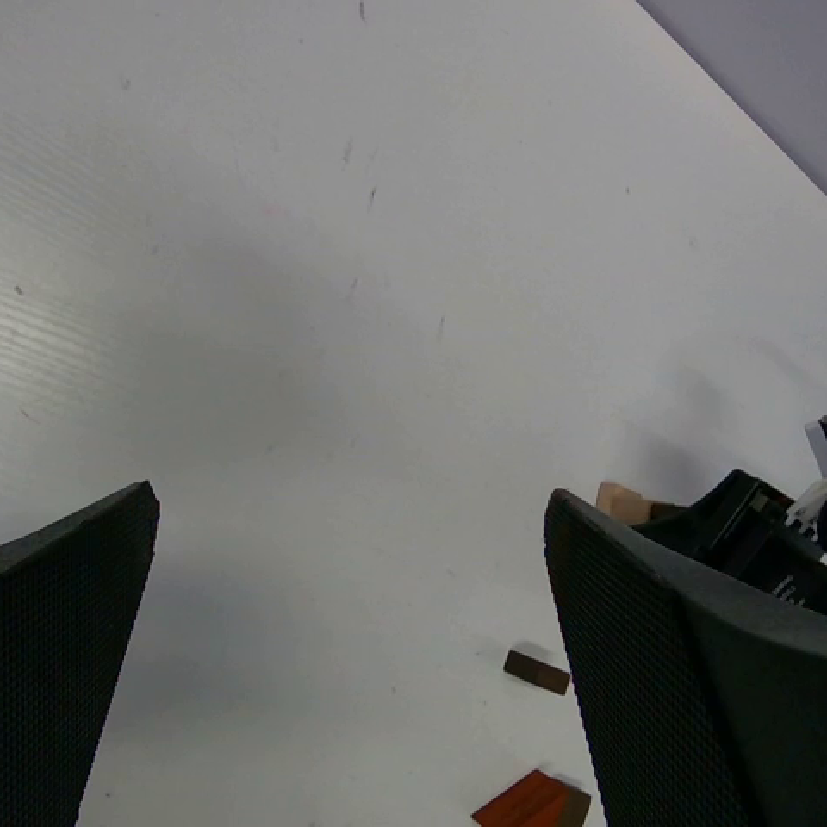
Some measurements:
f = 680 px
* **the wedge near (531,802) lateral offset from jaws:** Right by 0.107 metres
* **remaining stroke from fingertips to the dark bar near (536,671):** 0.076 metres
* **left/right shift for the dark bar near (536,671):** Right by 0.115 metres
